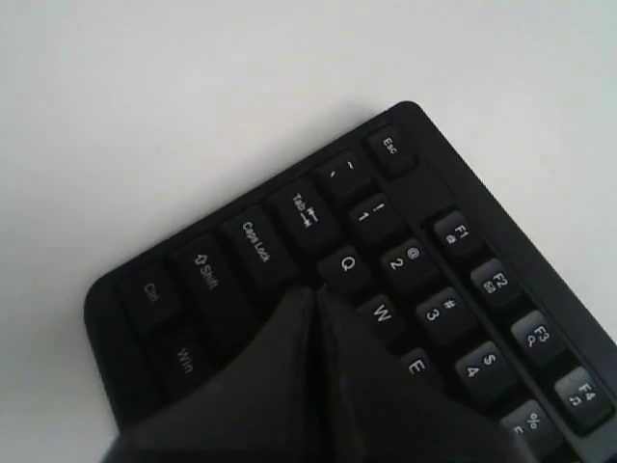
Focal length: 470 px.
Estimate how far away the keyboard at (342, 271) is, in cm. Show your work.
Physical size ≈ 14.0 cm
Edges: (137, 256), (567, 288)
Size in pixels = √((567 − 137)² + (288 − 256)²) = 431 px
Depth = focal length × physical size / size in pixels = 470 × 14.0 / 431 = 15.3 cm
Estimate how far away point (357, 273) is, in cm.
15.3
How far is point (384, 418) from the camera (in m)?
0.059
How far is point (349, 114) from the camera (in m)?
0.194
